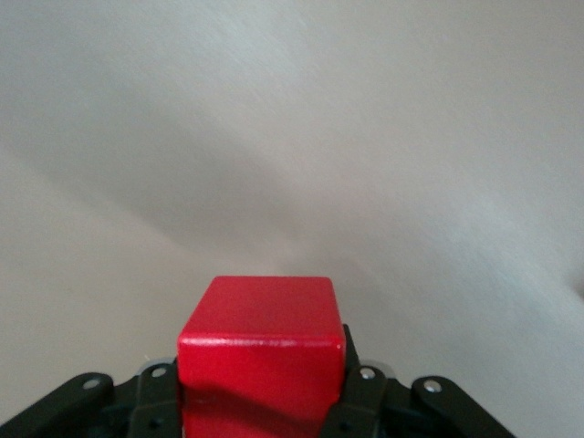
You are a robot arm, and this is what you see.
### red block visible?
yes

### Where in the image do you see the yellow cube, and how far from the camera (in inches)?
I'd need a view that shows the yellow cube, and this one doesn't.

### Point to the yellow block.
I don't see any yellow block in this image.

### Depth of the spot at (194, 193) from the viewer? Answer in a sentence.
The camera's distance to the spot at (194, 193) comes out to 9.5 inches.

